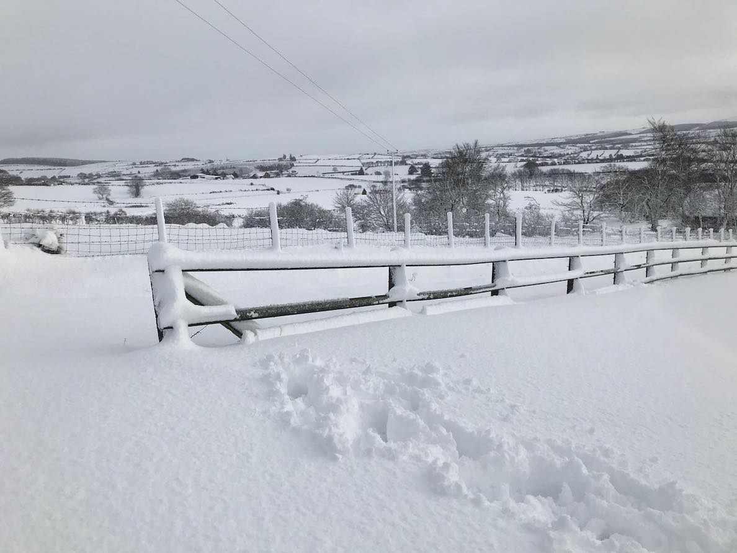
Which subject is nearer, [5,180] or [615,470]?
[615,470]

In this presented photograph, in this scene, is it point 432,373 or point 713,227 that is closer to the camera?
point 432,373

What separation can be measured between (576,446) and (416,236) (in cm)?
2016

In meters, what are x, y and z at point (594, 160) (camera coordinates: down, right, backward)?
(-21.05, 41.02, -76.94)

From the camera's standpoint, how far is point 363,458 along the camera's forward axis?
6.15 ft

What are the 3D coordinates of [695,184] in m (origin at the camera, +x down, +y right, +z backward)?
(-9.18, 32.44, -42.12)

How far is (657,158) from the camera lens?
42.9 metres

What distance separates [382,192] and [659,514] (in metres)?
40.7

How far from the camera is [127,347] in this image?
2951 mm

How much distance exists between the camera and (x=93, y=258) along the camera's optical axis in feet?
29.8

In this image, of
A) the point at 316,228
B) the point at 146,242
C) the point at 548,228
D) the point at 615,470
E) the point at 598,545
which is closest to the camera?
the point at 598,545

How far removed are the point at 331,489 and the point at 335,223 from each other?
76.4 ft

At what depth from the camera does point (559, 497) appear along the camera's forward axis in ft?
5.66

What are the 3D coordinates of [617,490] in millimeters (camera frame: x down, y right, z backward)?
(897, 1047, -1783)

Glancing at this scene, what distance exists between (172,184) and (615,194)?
44065 mm

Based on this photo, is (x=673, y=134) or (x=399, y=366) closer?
(x=399, y=366)

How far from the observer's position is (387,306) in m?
4.61

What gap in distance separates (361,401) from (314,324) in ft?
4.15

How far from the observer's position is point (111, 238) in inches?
490

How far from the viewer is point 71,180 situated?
4119cm

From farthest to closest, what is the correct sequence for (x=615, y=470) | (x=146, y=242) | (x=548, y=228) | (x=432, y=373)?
(x=548, y=228) → (x=146, y=242) → (x=432, y=373) → (x=615, y=470)

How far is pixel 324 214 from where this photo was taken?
91.2 ft

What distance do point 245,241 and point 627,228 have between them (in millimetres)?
25057
